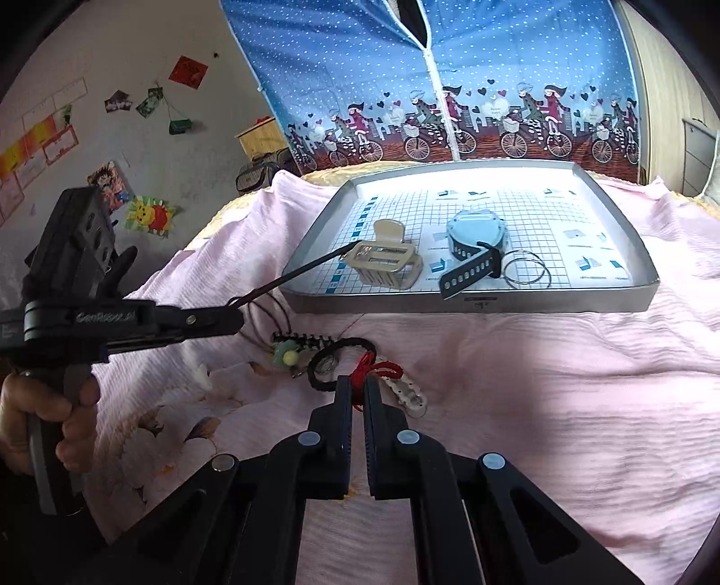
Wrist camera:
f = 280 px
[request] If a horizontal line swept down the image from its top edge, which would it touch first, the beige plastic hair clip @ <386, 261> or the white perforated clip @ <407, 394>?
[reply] The beige plastic hair clip
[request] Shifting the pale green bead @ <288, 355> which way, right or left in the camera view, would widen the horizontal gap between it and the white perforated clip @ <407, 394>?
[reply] Left
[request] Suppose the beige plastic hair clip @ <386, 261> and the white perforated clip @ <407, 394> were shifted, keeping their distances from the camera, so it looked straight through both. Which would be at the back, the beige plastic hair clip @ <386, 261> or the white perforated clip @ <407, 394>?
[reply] The beige plastic hair clip
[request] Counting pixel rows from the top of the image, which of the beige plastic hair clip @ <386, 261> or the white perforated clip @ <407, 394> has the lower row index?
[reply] The beige plastic hair clip
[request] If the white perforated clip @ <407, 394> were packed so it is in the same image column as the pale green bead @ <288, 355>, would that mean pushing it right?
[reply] No
